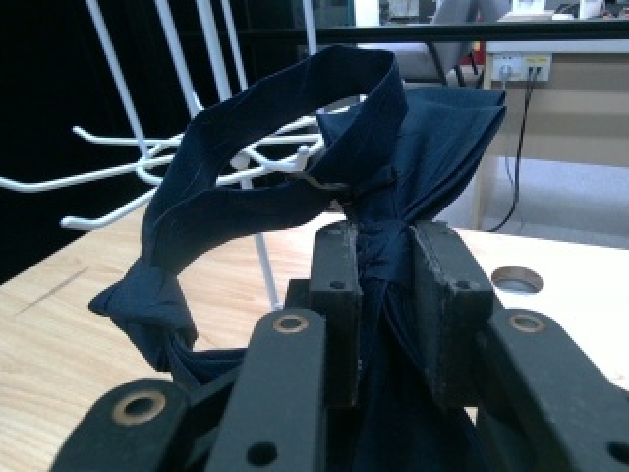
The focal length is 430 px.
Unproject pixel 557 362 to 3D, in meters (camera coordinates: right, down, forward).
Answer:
(0.035, 0.018, 0.058)

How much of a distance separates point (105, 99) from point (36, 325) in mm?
994

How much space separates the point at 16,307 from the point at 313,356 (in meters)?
0.529

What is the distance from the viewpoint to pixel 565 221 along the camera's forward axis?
157.4 cm

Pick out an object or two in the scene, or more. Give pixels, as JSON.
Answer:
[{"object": "bow tie", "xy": [396, 156]}]

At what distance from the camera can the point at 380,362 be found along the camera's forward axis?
9.0cm

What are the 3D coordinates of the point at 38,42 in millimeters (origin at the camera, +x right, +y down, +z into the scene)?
(-657, -464, 1072)

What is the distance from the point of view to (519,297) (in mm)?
393

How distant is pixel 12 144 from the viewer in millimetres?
1061

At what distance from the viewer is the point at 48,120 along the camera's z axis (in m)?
1.130

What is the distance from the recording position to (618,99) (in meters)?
1.198

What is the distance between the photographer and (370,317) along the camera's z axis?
0.093m

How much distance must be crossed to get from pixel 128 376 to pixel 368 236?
339 mm

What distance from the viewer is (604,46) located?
1.143 m

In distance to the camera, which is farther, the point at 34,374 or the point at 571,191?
the point at 571,191

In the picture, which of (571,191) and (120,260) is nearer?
(120,260)

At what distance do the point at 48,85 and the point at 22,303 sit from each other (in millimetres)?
846

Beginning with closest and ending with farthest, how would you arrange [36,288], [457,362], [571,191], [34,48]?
[457,362]
[36,288]
[34,48]
[571,191]
